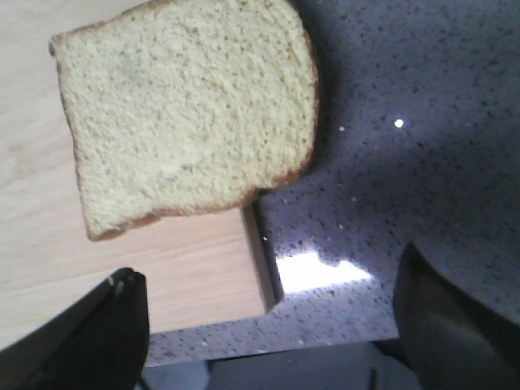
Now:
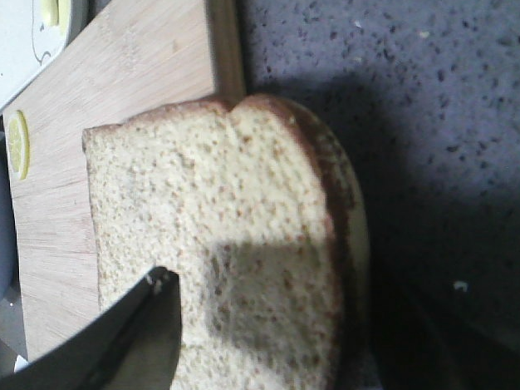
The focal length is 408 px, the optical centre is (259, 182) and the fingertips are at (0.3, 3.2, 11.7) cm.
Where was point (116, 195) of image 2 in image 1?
[103, 80]
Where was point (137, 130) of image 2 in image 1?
[132, 19]
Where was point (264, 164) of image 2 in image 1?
[259, 14]
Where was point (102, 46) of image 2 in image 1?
out of view
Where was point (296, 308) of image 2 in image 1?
[290, 90]
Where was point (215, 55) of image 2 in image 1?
out of view
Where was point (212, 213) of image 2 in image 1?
[218, 56]
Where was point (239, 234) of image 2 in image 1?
[244, 62]
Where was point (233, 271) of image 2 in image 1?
[241, 87]
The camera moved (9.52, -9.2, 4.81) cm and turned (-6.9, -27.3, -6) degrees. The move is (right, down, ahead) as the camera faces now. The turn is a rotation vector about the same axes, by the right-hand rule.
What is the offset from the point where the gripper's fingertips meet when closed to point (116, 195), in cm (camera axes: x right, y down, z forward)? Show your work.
Same point in image 1: (103, 80)
Lens distortion: small
Corrected for the turn = (103, 80) rotated by (6.9, 27.3, 6) degrees = (316, 27)
Shift in x = 316 - 116 = 200 px
Pixels from centre = 316 - 259 = 57 px
Depth = (focal length * move right - pixels from centre * move ahead) / shift = (408 * 9.52 - 57 * 4.81) / 200 = (3884.16 - 274.17) / 200 = 3609.99 / 200 = 18.0 cm
Right of the camera = (x - centre x) * depth / focal length = (116 - 259) * 18.0 / 408 = -6.3 cm
Down from the camera = (y - centre y) * depth / focal length = (195 - 182) * 18.0 / 408 = 0.6 cm
Offset = (right, down, depth) - fingertips = (-6.3, 0.6, 18.0) - (0.3, 3.2, 11.7) = (-6.6, -2.6, 6.3) cm
Between the fingers? no
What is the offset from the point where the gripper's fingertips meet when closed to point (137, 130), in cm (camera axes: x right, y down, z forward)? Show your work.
Same point in image 1: (132, 19)
Lens distortion: small
Corrected for the turn = (132, 19) rotated by (6.9, 27.3, 6) degrees = (351, -40)
Shift in x = 351 - 137 = 214 px
Pixels from centre = 351 - 259 = 92 px
Depth = (focal length * move right - pixels from centre * move ahead) / shift = (408 * 9.52 - 92 * 4.81) / 214 = (3884.16 - 442.52) / 214 = 3441.64 / 214 = 16.1 cm
Right of the camera = (x - centre x) * depth / focal length = (137 - 259) * 16.1 / 408 = -4.8 cm
Down from the camera = (y - centre y) * depth / focal length = (130 - 182) * 16.1 / 408 = -2.1 cm
Offset = (right, down, depth) - fingertips = (-4.8, -2.1, 16.1) - (0.3, 3.2, 11.7) = (-5.1, -5.3, 4.4) cm
Between the fingers? no
